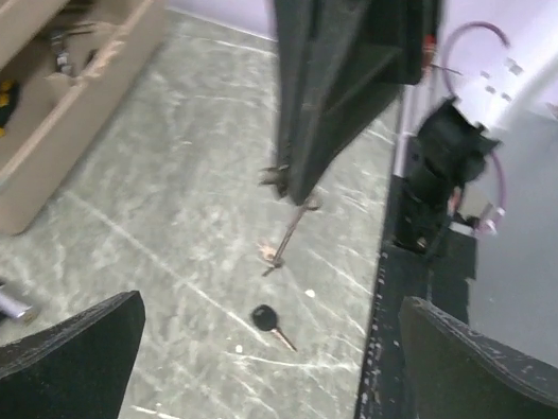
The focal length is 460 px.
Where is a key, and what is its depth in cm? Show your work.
Pixel: (265, 321)
Edge pixels: (255, 308), (296, 349)
Apparent span = √((296 − 255)² + (349 − 308)²) = 58 px
Physical span ≈ 6.4 cm
Depth = focal length × physical span ÷ apparent span = 460 × 6.4 ÷ 58 = 50.8 cm
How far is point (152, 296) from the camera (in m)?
0.501
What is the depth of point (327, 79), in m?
0.175
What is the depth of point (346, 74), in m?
0.187
